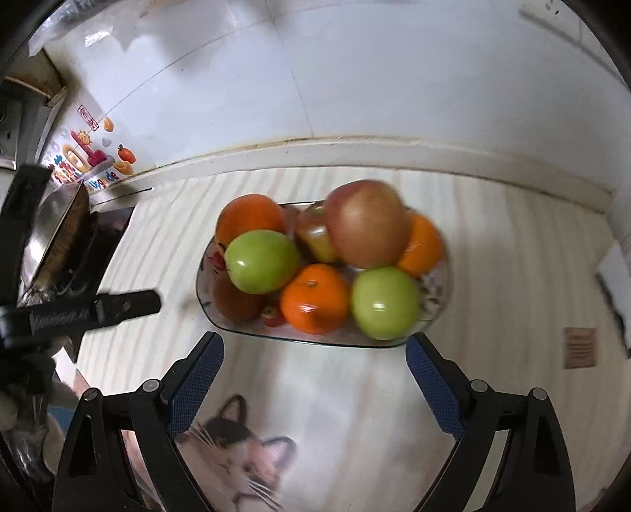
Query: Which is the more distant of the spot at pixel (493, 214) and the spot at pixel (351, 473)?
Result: The spot at pixel (493, 214).
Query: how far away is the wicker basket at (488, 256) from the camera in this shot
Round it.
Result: Not in view.
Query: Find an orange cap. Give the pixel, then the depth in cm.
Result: Not visible.
